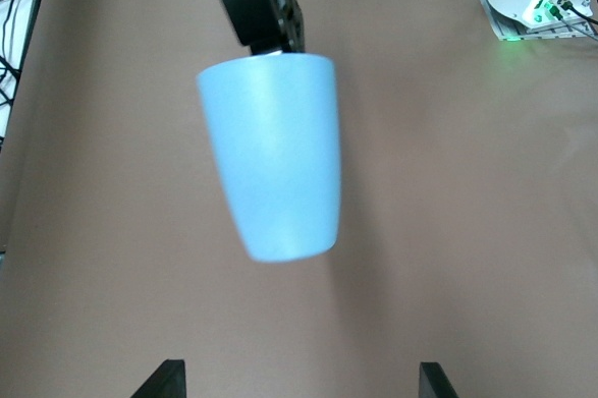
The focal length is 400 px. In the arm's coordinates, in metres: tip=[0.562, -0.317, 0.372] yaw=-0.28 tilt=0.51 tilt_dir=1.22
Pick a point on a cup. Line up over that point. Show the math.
Cup: pixel (275, 155)
Where the gripper would land: (313, 389)
Gap right in the picture: about -0.023 m
Gap up in the picture: about 0.146 m
Picture right, in the arm's axes = (cos(yaw), sin(yaw)) = (cos(-0.28), sin(-0.28)) = (0.961, -0.276)
Picture up, in the arm's axes = (-sin(yaw), cos(yaw)) = (0.276, 0.961)
Move = gap right * picture right + gap up * picture up = -0.023 * (0.961, -0.276) + 0.146 * (0.276, 0.961) = (0.018, 0.147) m
New position = tip + move = (0.562, -0.317) + (0.018, 0.147) = (0.580, -0.170) m
Distance to move = sqrt(0.018^2 + 0.147^2) = 0.148 m
Lined up to begin with (within 0.02 m)? 0.148 >= 0.02, so no
